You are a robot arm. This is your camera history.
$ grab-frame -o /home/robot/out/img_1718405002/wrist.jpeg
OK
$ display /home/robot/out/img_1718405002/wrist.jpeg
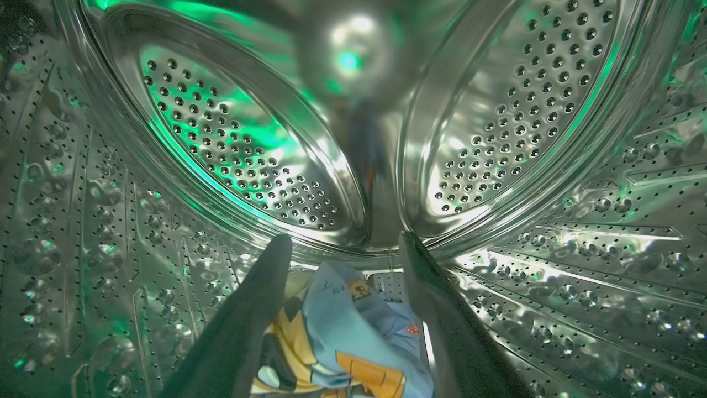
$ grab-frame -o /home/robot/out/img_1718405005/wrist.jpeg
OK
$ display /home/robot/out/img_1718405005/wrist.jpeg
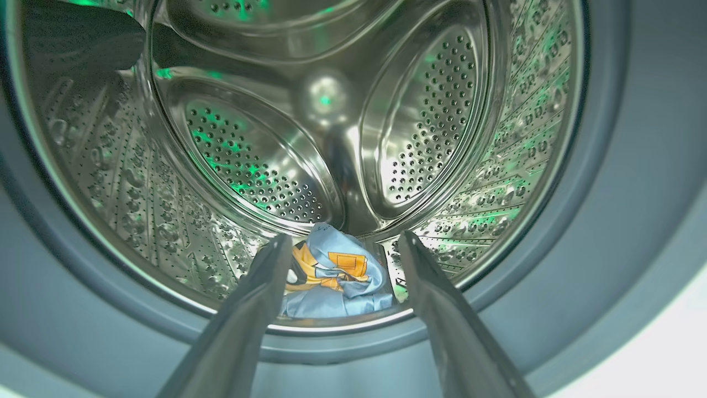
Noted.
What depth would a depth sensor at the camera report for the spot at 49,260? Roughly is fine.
around 13 cm
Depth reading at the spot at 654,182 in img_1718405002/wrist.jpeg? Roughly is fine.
around 18 cm
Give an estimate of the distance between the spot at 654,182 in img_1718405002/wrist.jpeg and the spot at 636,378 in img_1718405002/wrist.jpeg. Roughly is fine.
around 13 cm
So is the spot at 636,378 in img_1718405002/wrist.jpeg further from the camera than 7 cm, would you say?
yes
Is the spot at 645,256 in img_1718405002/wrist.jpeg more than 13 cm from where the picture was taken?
yes
